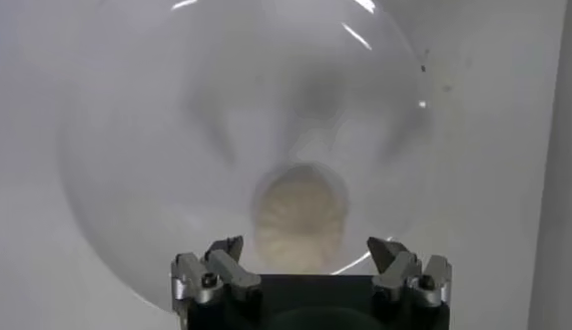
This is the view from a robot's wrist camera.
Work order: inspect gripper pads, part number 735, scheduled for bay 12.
From the camera, how far is pixel 557,122? Roughly is fine.
Around 0.33 m.
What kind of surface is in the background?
It is a plain, pale grey or white surface.
Estimate the camera's range to pixel 73,223. Roughly is fine.
Around 0.28 m.
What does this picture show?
It shows a robot gripper close to a round, cream-coloured item that looks like a bun, with a large, shiny, rounded see-through or whitish shape around it.
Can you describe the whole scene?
A gripper with dark and silver jaws reaches in from the bottom edge, over a pale surface. Ahead of it is a large, clear or whitish round object with shiny highlights, and a round cream-coloured item with faint folds sits near the jaws. A grey strip runs down the right side.
Work out how far the baozi at 300,220 is from the camera's viewpoint. Roughly is fine.
Around 0.30 m.
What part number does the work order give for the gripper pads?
The part number is 735.
depth of pixel 349,1
Roughly is fine.
Around 0.29 m.
